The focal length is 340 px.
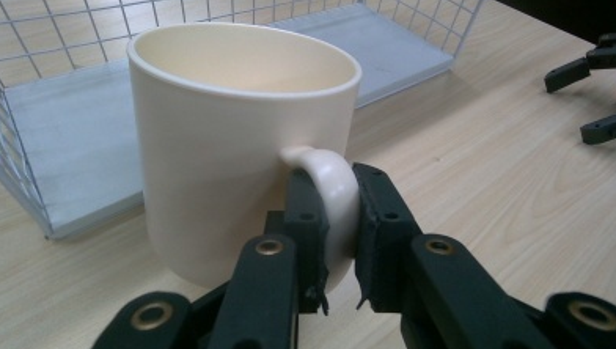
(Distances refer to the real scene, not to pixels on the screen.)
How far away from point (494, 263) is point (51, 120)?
325 millimetres

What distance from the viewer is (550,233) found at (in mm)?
251

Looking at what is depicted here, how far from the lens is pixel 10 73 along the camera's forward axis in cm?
29.0

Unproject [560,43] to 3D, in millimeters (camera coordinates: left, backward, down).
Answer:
(-355, -482, -185)

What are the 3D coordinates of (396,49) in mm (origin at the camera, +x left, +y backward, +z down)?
(-98, -376, -138)

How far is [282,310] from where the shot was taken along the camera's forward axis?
0.180 ft

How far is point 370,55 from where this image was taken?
36.0cm

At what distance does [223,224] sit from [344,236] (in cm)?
5.4

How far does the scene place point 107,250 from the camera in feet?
0.66

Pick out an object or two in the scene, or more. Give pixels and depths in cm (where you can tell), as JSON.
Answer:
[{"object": "cream mug", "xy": [236, 131], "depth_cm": 9.5}, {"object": "wire basket", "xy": [40, 101]}]

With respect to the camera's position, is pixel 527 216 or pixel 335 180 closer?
pixel 335 180

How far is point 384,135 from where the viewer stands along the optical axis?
30.0 cm

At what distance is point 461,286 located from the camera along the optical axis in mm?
60

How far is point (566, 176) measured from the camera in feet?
0.97

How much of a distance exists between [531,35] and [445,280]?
56.4 cm

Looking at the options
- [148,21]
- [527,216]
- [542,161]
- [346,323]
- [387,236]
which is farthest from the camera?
[148,21]

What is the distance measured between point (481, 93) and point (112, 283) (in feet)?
1.23

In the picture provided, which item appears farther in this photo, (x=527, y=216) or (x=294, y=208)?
(x=527, y=216)
